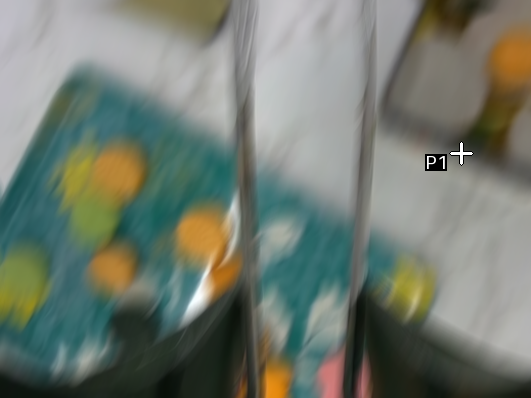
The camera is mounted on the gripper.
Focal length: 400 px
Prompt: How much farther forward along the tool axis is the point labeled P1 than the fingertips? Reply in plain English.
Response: 15.3 cm or so.

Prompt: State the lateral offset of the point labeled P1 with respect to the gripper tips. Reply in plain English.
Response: Approximately 11.7 cm to the right.

